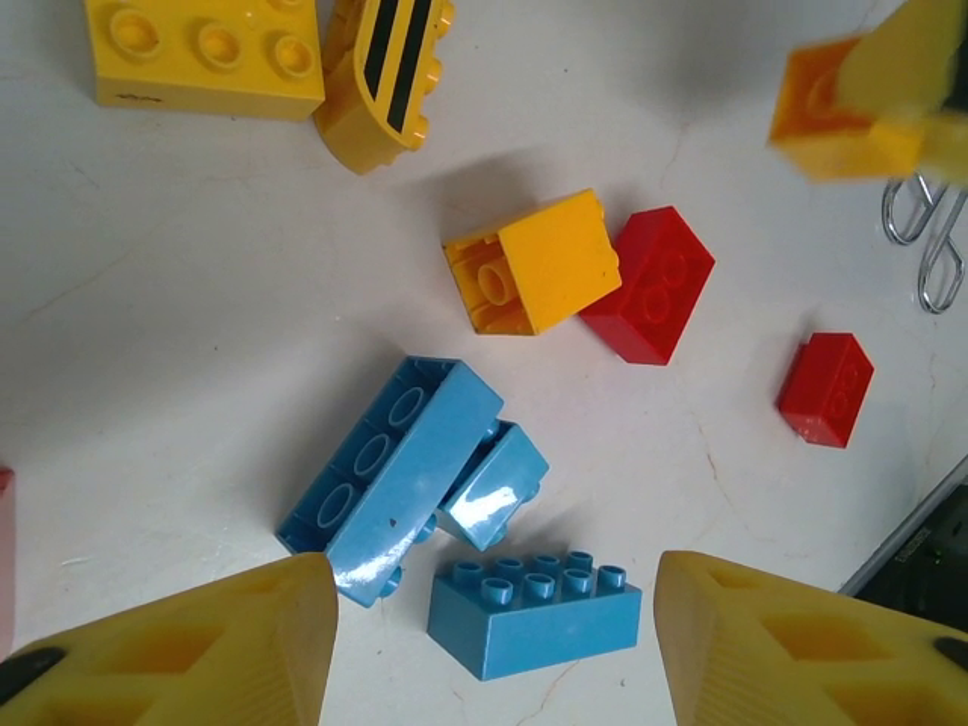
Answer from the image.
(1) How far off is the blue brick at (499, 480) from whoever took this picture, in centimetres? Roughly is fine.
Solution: That's 16 centimetres.
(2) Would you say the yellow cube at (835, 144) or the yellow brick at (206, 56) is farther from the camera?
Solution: The yellow cube is more distant.
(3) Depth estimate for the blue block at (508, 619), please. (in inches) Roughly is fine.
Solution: 7 inches from the camera.
